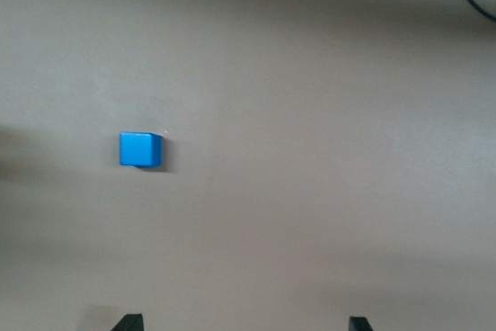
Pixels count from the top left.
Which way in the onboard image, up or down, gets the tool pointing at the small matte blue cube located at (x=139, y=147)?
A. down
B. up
B
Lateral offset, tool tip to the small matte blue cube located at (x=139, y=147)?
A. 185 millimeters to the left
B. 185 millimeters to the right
A
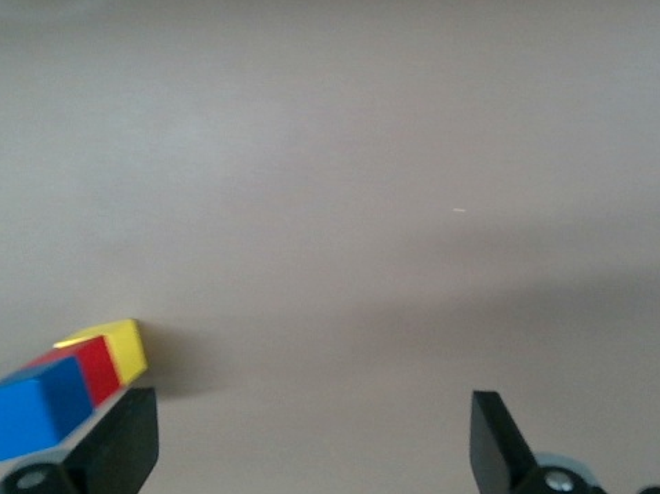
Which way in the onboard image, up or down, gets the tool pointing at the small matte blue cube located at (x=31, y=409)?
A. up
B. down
B
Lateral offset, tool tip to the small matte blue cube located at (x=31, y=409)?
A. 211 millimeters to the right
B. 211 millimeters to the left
B
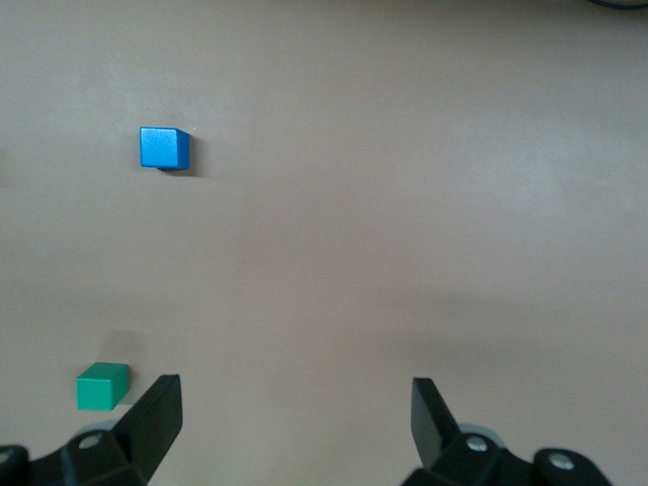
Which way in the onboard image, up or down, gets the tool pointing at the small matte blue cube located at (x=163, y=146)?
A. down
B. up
B
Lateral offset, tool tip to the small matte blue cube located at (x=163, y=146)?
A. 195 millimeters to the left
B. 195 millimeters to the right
A
